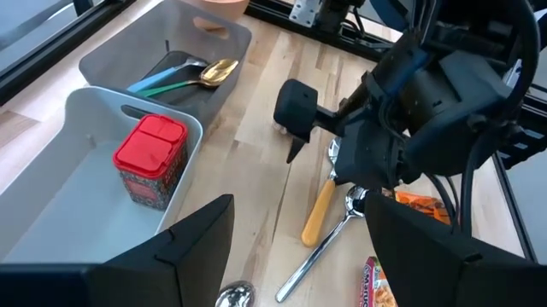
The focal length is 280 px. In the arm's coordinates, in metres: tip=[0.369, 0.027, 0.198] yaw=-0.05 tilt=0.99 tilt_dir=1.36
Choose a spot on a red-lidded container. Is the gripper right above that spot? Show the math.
Red-lidded container: pixel (150, 156)
Spot straight below the gripper: (237, 294)
Gap right in the image ≈ -0.096 m
Gap up in the image ≈ 0.095 m
Image right, in the arm's axes = (cos(yaw), sin(yaw)) = (cos(-0.05), sin(-0.05)) = (0.999, -0.050)
Image up, in the arm's axes = (-sin(yaw), cos(yaw)) = (0.050, 0.999)
Move = gap right × image right + gap up × image up = -0.096 × (0.999, -0.050) + 0.095 × (0.050, 0.999) = (-0.091, 0.100) m
Goal = tip + move = (0.369, 0.027) + (-0.091, 0.100) = (0.278, 0.127) m
Length of the move = √((-0.091)² + 0.100²) = 0.135 m
Lined up (within 0.02 m)? 0.135 ≥ 0.02, so no
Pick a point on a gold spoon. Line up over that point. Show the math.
Gold spoon: pixel (217, 72)
Spot straight below the gripper: (237, 294)
Gap right in the image ≈ -0.057 m
Gap up in the image ≈ 0.305 m
Image right, in the arm's axes = (cos(yaw), sin(yaw)) = (cos(-0.05), sin(-0.05)) = (0.999, -0.050)
Image up, in the arm's axes = (-sin(yaw), cos(yaw)) = (0.050, 0.999)
Move = gap right × image right + gap up × image up = -0.057 × (0.999, -0.050) + 0.305 × (0.050, 0.999) = (-0.042, 0.308) m
Goal = tip + move = (0.369, 0.027) + (-0.042, 0.308) = (0.327, 0.335) m
Length of the move = √((-0.042)² + 0.308²) = 0.311 m
Lined up before moving (within 0.02 m)? 0.311 ≥ 0.02, so no
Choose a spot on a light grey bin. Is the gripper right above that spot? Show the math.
Light grey bin: pixel (164, 32)
Spot straight below the gripper: (237, 294)
Gap right in the image ≈ -0.145 m
Gap up in the image ≈ 0.352 m
Image right, in the arm's axes = (cos(yaw), sin(yaw)) = (cos(-0.05), sin(-0.05)) = (0.999, -0.050)
Image up, in the arm's axes = (-sin(yaw), cos(yaw)) = (0.050, 0.999)
Move = gap right × image right + gap up × image up = -0.145 × (0.999, -0.050) + 0.352 × (0.050, 0.999) = (-0.127, 0.359) m
Goal = tip + move = (0.369, 0.027) + (-0.127, 0.359) = (0.242, 0.386) m
Length of the move = √((-0.127)² + 0.359²) = 0.381 m
Lined up (within 0.02 m)? 0.381 ≥ 0.02, so no
